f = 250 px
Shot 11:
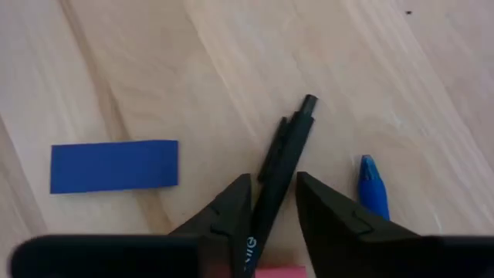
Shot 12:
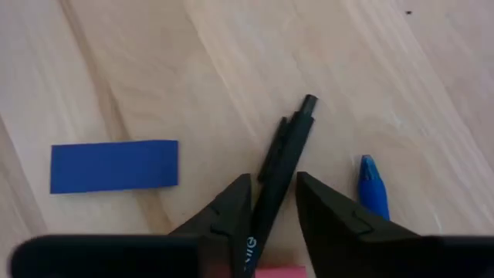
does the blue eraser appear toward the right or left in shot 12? Left.
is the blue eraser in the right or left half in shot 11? Left.
